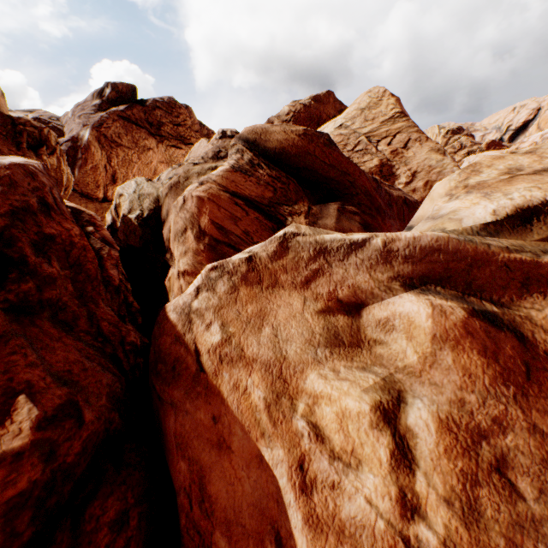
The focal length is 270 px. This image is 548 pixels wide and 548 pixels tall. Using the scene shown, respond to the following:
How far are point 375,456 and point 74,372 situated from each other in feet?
15.4

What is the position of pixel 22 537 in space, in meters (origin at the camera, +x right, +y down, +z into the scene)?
(-2.59, 2.72, 2.83)

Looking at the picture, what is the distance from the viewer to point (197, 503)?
4.33 meters

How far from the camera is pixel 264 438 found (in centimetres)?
438

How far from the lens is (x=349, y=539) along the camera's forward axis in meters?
3.55

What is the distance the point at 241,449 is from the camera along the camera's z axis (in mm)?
4457

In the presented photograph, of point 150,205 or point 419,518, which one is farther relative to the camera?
point 150,205

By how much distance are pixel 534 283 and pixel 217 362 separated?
490 cm

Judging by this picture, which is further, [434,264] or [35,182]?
[35,182]

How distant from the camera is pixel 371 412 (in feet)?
12.9

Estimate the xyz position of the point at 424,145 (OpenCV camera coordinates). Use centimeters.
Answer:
(1947, -1670, 3550)

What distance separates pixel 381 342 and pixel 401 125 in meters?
42.7

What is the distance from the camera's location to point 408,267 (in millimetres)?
4324

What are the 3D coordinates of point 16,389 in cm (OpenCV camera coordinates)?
(-324, 145, 345)

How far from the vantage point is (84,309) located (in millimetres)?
6074

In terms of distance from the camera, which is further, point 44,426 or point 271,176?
point 271,176

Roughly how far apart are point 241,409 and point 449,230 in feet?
14.8

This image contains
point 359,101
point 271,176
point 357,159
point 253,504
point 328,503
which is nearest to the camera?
point 328,503

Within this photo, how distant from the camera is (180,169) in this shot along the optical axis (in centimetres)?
1317

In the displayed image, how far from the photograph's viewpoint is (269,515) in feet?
13.4

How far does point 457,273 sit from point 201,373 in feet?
14.8

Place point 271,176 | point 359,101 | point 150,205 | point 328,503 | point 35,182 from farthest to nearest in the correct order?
point 359,101 > point 150,205 > point 271,176 > point 35,182 > point 328,503

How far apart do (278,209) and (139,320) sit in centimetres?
636
